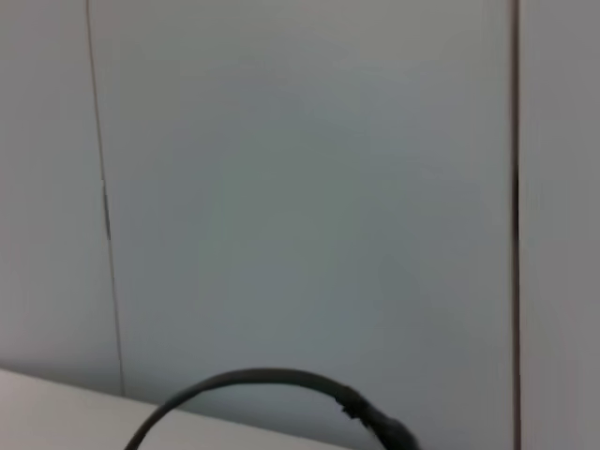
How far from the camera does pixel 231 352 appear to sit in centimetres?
52.3

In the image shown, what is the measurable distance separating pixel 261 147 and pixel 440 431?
0.27m

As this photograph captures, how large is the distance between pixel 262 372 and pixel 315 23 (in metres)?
0.30

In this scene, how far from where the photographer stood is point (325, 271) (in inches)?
18.37

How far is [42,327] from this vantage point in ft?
2.07

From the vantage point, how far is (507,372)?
41.5cm

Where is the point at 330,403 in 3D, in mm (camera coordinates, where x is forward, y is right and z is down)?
(484, 21, 151)

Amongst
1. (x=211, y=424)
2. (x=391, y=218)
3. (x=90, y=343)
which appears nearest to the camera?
(x=391, y=218)

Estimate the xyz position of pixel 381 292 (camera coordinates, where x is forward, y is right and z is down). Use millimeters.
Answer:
(448, 59, 53)

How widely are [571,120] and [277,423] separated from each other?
0.34 m

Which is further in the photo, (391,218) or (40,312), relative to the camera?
(40,312)

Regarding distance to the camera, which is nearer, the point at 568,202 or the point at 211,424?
the point at 568,202

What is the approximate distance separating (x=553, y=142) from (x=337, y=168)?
0.16 metres

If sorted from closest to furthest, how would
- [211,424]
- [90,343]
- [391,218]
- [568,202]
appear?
1. [568,202]
2. [391,218]
3. [211,424]
4. [90,343]

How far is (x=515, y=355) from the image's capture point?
1.347ft

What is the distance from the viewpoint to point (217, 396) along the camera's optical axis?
1.762 ft

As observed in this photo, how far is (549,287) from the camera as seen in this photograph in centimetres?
39.2

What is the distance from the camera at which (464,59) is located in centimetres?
39.3

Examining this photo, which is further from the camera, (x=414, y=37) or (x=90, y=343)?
(x=90, y=343)

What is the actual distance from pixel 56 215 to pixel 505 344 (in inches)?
17.86

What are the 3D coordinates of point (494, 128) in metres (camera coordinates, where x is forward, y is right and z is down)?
(0.392, 0.129, -0.067)

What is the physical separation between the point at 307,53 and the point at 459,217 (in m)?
0.17

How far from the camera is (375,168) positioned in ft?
1.42
